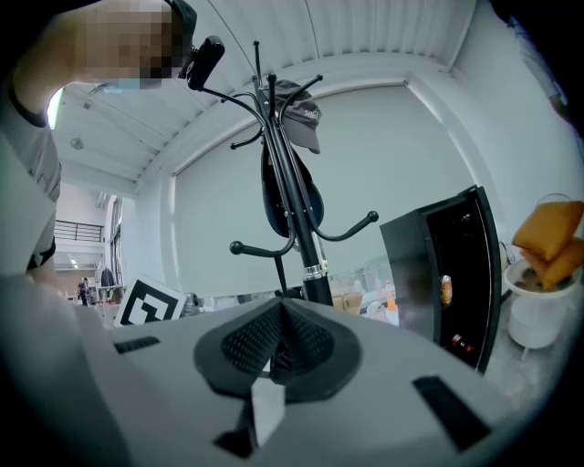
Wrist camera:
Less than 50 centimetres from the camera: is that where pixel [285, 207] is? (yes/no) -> Yes.
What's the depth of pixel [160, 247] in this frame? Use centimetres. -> 129.2
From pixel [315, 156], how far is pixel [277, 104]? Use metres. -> 0.869
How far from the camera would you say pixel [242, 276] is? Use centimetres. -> 118.2
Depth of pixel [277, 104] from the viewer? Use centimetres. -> 30.6
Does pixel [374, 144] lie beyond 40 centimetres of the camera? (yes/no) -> Yes.
